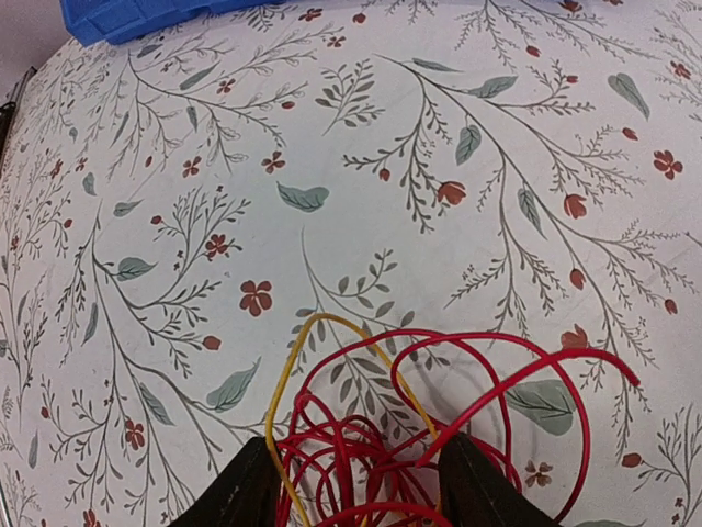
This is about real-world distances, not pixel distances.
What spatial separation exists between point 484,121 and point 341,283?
9.9 centimetres

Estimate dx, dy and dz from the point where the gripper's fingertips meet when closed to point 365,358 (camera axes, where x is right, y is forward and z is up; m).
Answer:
(0.004, 0.043, 0.016)

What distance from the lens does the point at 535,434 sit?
4.38 inches

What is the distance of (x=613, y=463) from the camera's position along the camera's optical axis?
99 mm

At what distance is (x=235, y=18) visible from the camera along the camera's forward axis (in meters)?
0.247

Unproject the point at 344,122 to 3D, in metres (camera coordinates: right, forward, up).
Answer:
(-0.004, 0.177, 0.069)

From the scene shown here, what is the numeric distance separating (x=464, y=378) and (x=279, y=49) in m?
0.218

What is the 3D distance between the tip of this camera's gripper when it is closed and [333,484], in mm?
43

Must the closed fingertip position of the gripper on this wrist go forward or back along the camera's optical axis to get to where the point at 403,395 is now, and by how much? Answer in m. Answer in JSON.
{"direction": "forward", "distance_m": 0.034}

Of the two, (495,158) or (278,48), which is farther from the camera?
(278,48)

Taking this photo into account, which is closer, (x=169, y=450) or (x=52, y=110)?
(x=169, y=450)

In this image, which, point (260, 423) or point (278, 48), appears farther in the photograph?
point (278, 48)

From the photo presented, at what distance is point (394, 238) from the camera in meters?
0.150

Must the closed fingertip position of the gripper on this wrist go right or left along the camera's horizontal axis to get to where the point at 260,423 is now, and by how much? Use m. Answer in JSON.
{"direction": "left", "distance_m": 0.038}

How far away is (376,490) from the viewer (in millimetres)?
117

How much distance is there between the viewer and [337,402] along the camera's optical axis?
0.133 metres

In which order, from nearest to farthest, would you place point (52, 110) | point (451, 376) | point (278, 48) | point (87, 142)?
point (451, 376), point (278, 48), point (87, 142), point (52, 110)

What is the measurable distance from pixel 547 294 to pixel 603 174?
0.063 m

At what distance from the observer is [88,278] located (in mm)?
191

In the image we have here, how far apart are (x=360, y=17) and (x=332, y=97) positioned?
0.076 meters

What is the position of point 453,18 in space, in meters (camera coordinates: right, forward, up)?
(0.061, 0.188, 0.147)

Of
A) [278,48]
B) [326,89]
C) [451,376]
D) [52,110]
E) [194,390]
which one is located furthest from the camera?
[52,110]

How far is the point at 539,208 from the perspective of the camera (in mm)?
138

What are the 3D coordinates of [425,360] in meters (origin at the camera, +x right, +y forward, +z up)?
(0.026, 0.131, -0.036)

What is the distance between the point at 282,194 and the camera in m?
0.171

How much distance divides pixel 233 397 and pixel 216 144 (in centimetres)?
13.6

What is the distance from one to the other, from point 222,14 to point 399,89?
19.8cm
